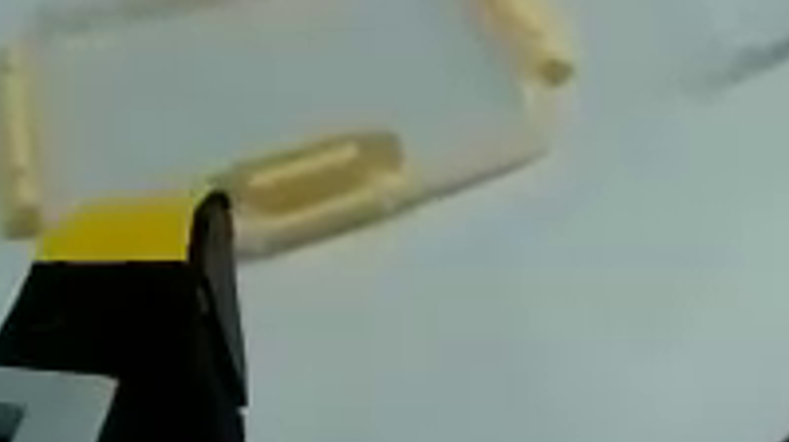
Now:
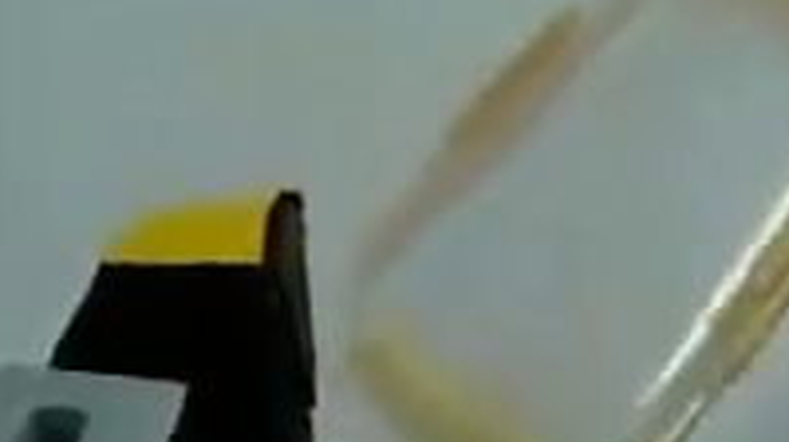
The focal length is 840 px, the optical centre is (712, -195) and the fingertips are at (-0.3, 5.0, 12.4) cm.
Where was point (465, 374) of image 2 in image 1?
[45, 130]
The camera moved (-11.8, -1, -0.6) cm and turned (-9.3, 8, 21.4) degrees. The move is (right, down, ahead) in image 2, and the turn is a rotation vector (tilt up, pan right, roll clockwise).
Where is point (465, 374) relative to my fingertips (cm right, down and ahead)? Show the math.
In image 1: (45, 130)
Lens distortion: too large to triangulate
Depth by eye ≈ 18.8 cm
Right of the camera ≈ -6.9 cm
Down from the camera ≈ 15.9 cm
Offset = (right, down, depth) − fingertips = (-6.9, 15.9, 18.8) − (-0.3, 5.0, 12.4) = (-6.6, 10.9, 6.4) cm
Would the fingertips close on that exact spot? no
